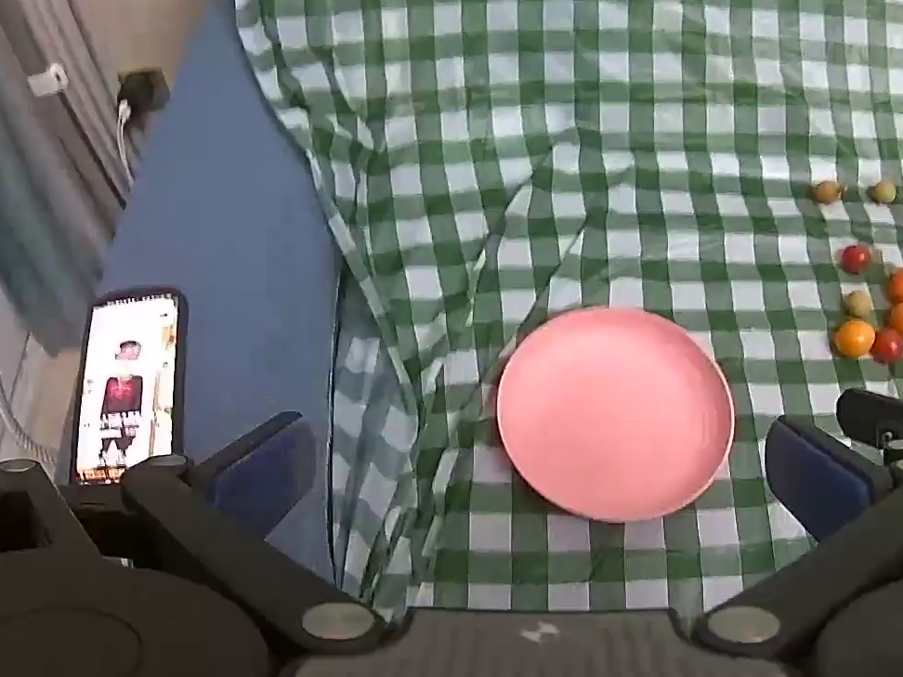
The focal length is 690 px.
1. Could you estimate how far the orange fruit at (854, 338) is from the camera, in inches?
23.9in
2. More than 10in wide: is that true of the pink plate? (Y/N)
N
